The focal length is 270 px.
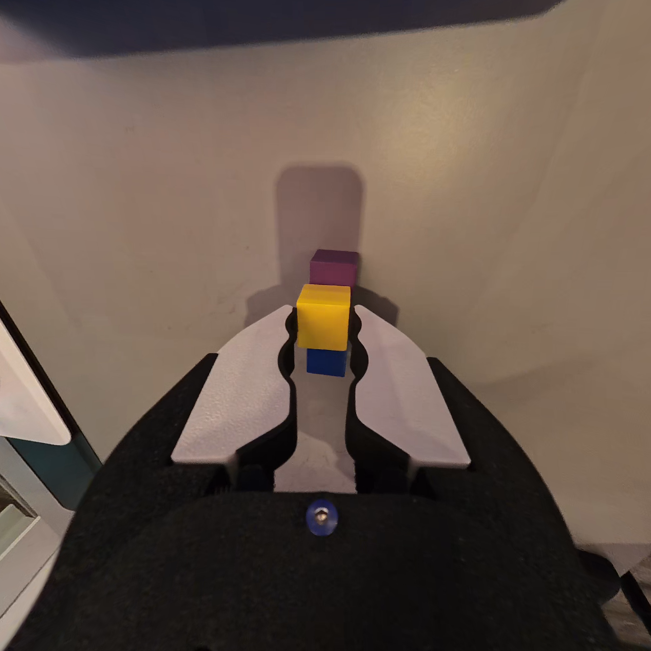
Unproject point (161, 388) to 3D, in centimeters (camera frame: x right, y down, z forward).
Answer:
(-14.6, 5.6, 24.3)

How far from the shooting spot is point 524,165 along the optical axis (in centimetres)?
13.1

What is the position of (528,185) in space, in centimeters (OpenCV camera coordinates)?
(10.0, -6.9, 13.4)

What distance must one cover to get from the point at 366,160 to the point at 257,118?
58 millimetres

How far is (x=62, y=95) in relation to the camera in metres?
0.143

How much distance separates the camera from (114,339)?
0.222 metres

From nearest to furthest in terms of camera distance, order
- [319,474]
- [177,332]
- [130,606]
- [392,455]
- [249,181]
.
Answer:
1. [130,606]
2. [392,455]
3. [249,181]
4. [177,332]
5. [319,474]

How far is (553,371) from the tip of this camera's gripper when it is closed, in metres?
0.162

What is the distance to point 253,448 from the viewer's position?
6.5 centimetres

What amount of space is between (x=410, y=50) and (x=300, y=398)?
0.217 meters

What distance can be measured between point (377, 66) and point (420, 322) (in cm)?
13.2

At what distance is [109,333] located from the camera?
0.720ft

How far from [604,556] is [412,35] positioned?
45.7 centimetres

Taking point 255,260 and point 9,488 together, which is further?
point 9,488

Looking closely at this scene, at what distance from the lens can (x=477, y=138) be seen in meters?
0.128

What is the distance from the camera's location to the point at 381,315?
180 mm

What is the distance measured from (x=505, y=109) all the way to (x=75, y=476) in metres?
0.538

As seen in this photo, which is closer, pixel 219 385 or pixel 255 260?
pixel 219 385

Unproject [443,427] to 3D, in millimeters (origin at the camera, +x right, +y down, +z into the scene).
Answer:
(31, 26, 71)

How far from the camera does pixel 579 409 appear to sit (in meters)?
0.193

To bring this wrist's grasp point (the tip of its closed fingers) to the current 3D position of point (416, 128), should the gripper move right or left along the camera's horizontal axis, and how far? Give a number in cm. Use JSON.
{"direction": "right", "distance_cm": 4.4}

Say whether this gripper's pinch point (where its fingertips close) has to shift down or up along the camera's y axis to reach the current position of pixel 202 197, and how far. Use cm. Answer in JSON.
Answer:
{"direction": "up", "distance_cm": 6.7}

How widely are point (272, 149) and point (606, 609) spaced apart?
306.6 cm

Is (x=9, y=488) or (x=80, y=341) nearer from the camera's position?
(x=80, y=341)

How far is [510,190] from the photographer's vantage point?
0.136 meters

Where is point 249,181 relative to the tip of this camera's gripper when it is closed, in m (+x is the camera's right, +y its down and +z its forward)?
(-0.041, -0.072, 0.007)

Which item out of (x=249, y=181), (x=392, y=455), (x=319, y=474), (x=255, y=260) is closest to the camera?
(x=392, y=455)
